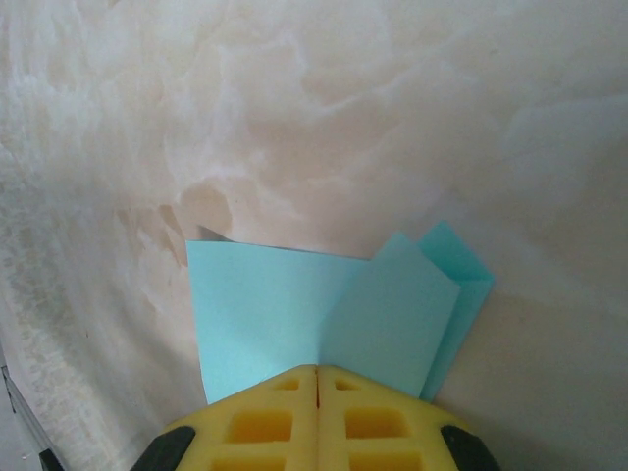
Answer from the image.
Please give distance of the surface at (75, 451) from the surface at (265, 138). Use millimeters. 377
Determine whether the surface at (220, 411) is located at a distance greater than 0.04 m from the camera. yes
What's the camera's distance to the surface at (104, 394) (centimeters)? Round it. 23
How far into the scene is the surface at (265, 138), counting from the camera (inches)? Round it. 3
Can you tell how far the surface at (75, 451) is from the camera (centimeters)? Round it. 33
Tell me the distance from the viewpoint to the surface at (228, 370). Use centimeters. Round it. 12
